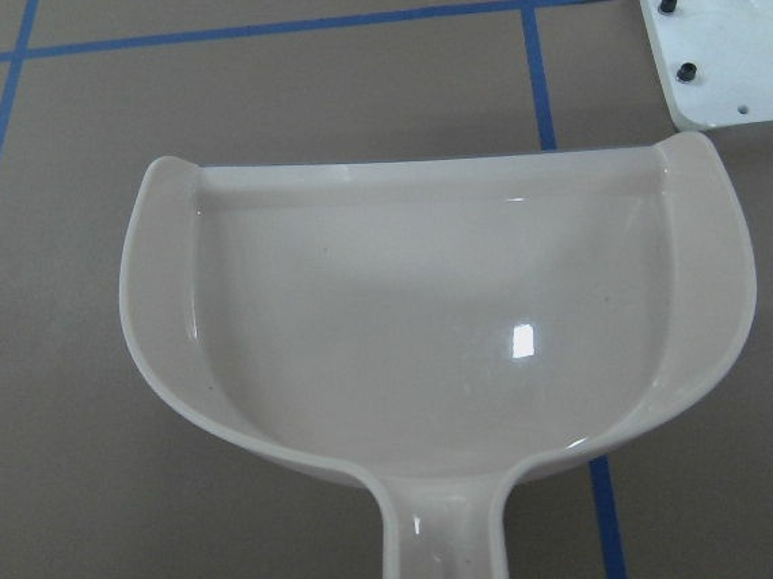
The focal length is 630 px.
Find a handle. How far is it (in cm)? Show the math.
Location: (445, 555)
Opposite edges: (385, 566), (507, 563)
Apparent size = √((507 - 385)² + (566 - 563)²) = 122 px
Actual size ≈ 2.9 cm
Depth = focal length · actual size / apparent size = 630 · 2.9 / 122 = 15.0 cm
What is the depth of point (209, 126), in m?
0.45
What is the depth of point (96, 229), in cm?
42.5
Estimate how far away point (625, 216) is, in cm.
25.9
